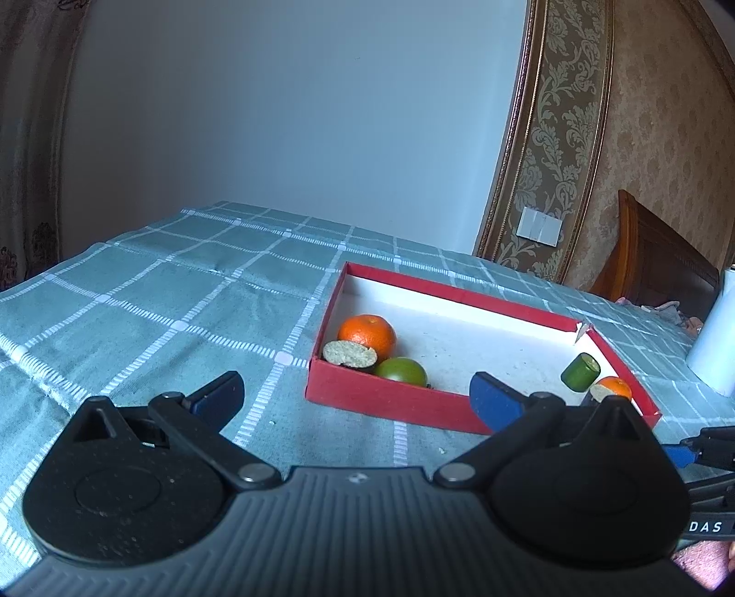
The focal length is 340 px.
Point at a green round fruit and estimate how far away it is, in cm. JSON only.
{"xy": [404, 369], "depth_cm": 20.7}
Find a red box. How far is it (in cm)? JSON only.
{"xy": [458, 328], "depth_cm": 34.8}
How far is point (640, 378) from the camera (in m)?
0.332
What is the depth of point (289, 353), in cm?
25.4
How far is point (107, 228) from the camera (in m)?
0.770
